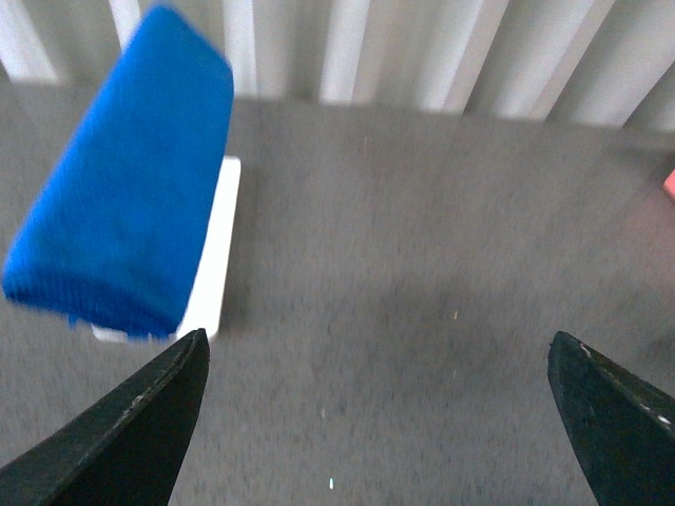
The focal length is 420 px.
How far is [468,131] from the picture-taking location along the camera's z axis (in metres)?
0.649

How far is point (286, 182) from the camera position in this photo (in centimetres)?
50.6

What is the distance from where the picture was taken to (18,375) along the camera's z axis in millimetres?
322

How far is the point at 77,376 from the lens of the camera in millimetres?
327

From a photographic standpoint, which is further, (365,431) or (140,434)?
(365,431)

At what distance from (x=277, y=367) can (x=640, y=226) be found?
52.1cm

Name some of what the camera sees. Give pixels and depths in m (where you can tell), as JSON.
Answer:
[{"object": "grey table", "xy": [422, 263], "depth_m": 0.456}, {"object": "white stand", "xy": [215, 254]}, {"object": "blue towel", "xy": [127, 190]}]

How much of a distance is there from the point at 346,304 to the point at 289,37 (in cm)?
40.1

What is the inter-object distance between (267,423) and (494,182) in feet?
1.413

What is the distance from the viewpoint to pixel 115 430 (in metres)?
0.067

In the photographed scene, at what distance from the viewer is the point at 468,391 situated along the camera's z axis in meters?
0.368

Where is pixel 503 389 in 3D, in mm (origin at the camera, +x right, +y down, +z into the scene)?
(149, 117, 375)

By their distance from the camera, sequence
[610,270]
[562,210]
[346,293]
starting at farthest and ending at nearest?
[562,210] > [610,270] > [346,293]

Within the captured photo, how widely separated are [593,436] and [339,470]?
263 mm

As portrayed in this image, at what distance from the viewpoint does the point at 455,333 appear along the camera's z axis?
40.4 cm

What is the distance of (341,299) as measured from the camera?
1.339 ft

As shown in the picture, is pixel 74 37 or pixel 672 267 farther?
pixel 74 37

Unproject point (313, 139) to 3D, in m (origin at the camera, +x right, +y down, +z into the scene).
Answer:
(-0.032, -0.163, 0.573)
